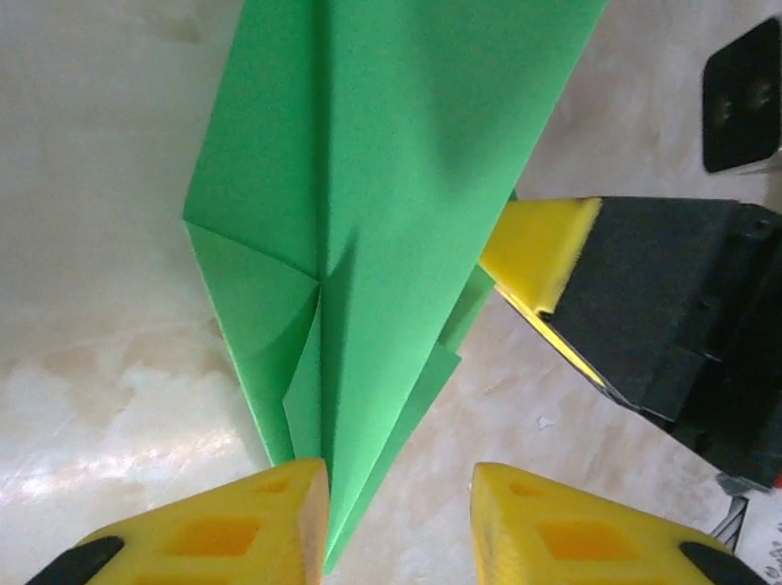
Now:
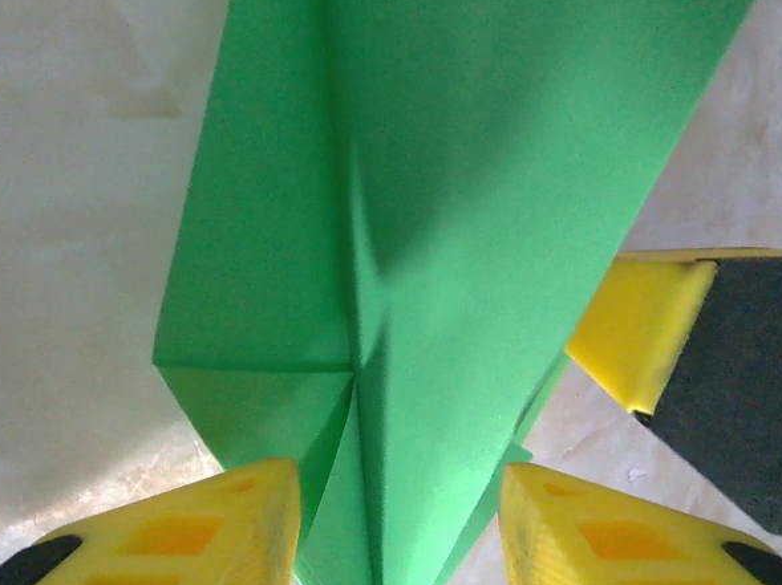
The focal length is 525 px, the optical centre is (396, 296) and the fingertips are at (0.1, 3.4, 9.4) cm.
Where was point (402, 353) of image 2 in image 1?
[364, 261]
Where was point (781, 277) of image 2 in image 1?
[650, 211]
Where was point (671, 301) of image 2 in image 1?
[567, 229]
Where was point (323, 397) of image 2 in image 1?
[296, 289]
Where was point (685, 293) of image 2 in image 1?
[578, 221]
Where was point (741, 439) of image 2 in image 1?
[615, 332]
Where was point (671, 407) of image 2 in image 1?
[566, 307]
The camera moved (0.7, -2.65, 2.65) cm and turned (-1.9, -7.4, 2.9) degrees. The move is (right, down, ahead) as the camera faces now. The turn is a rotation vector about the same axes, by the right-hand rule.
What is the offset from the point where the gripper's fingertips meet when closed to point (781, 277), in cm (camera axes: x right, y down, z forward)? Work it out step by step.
Same point in image 1: (650, 211)
Lens distortion: small
Corrected for the turn = (650, 211) rotated by (1.9, 7.4, -2.9) degrees = (736, 170)
Shift in y = 170 - 277 = -107 px
Pixels from centre = 170 - 296 = -126 px
Depth = (focal length * move down - pixels from centre * move ahead) / shift = (525 * (-2.65) - (-126) * 2.65) / (-107) = (-1391.25 - (-333.9)) / (-107) = -1057.35 / (-107) = 9.9 cm
Right of the camera = (x - centre x) * depth / focal length = (781 - 396) * 9.9 / 525 = 7.3 cm
Down from the camera = (y - centre y) * depth / focal length = (277 - 296) * 9.9 / 525 = -0.4 cm
Offset = (right, down, depth) - fingertips = (7.3, -0.4, 9.9) - (0.1, 3.4, 9.4) = (7.2, -3.8, 0.5) cm
Would closing now pinch that exact spot? no
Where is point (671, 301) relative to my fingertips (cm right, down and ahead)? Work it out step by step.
Same point in image 1: (567, 229)
Lens distortion: small
Corrected for the turn = (567, 229) rotated by (1.9, 7.4, -2.9) degrees = (642, 196)
Shift in y = 196 - 301 = -105 px
Pixels from centre = 196 - 296 = -100 px
Depth = (focal length * move down - pixels from centre * move ahead) / shift = (525 * (-2.65) - (-100) * 2.65) / (-105) = (-1391.25 - (-265)) / (-105) = -1126.25 / (-105) = 10.7 cm
Right of the camera = (x - centre x) * depth / focal length = (671 - 396) * 10.7 / 525 = 5.6 cm
Down from the camera = (y - centre y) * depth / focal length = (301 - 296) * 10.7 / 525 = 0.1 cm
Offset = (right, down, depth) - fingertips = (5.6, 0.1, 10.7) - (0.1, 3.4, 9.4) = (5.5, -3.3, 1.3) cm
Would closing now pinch that exact spot? no
